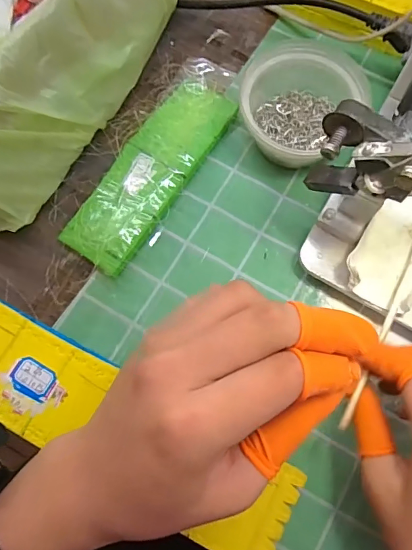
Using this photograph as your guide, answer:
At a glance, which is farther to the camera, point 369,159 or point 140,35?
point 140,35

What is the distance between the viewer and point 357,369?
0.195m

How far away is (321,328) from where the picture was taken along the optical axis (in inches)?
6.76

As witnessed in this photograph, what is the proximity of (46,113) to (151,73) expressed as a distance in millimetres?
128

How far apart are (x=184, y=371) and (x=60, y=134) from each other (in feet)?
0.807

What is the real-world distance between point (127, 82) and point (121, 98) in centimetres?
1.5

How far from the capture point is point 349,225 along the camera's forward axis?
313mm

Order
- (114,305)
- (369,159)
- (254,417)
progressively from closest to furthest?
(254,417) → (369,159) → (114,305)

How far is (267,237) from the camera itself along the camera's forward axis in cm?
34.5

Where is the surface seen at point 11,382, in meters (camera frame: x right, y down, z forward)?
(-0.131, 0.073, 0.297)

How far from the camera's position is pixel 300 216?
34.9 cm

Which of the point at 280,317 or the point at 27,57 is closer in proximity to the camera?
the point at 280,317

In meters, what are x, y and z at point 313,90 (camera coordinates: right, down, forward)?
(0.094, -0.161, 0.363)

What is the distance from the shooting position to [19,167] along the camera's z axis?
318 mm

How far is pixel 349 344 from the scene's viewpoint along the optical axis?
184mm

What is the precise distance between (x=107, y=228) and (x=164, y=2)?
199 mm

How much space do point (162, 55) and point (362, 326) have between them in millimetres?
322

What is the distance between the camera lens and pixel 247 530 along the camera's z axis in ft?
0.881

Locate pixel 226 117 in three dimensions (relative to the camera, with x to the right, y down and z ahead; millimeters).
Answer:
(18, -136, 365)

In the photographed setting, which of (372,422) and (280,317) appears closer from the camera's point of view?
(280,317)

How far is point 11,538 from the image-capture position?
0.209 m

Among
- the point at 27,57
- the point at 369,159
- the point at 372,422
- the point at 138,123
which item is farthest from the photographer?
the point at 138,123

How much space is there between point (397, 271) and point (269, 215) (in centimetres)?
11.0
